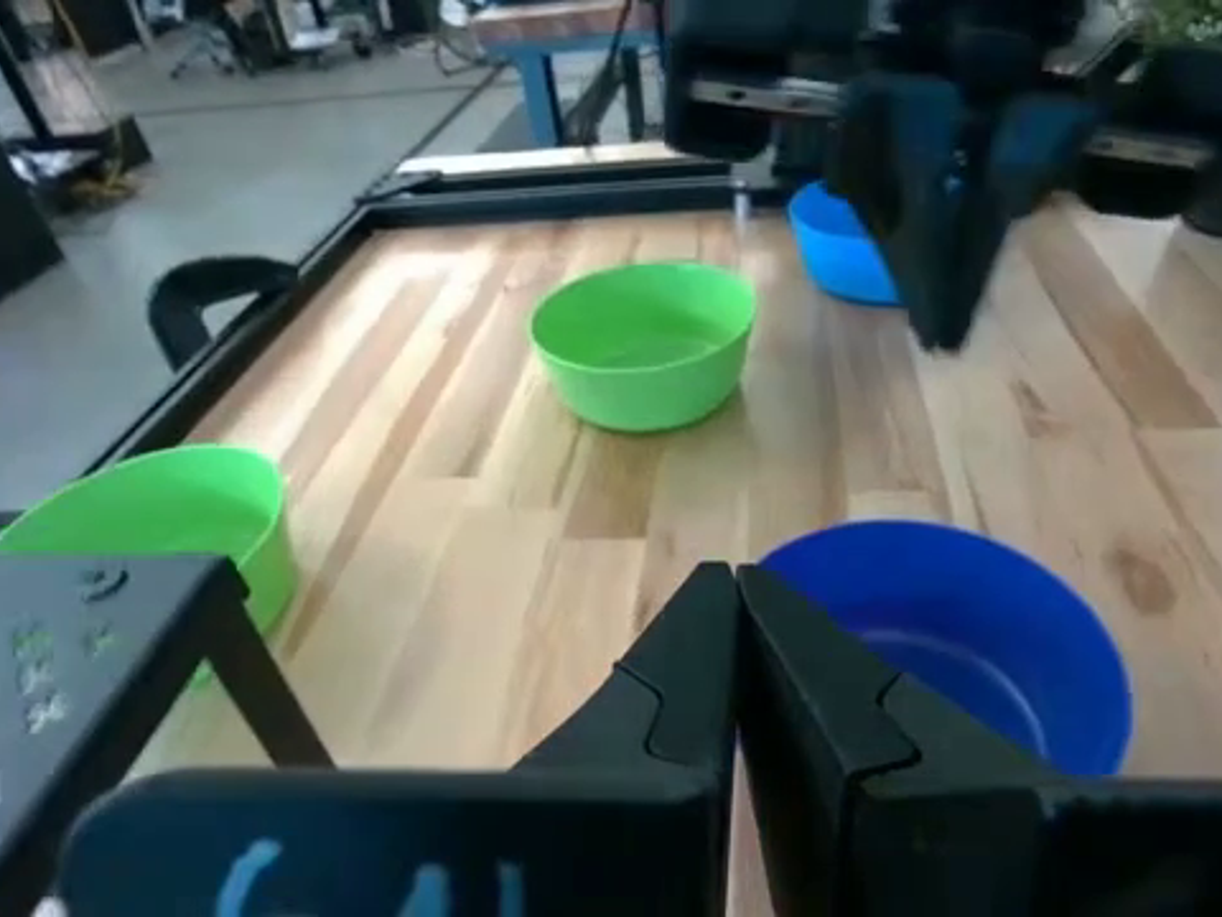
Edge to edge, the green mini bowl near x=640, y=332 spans 12 cm.
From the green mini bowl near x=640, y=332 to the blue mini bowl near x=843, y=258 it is 13 cm.
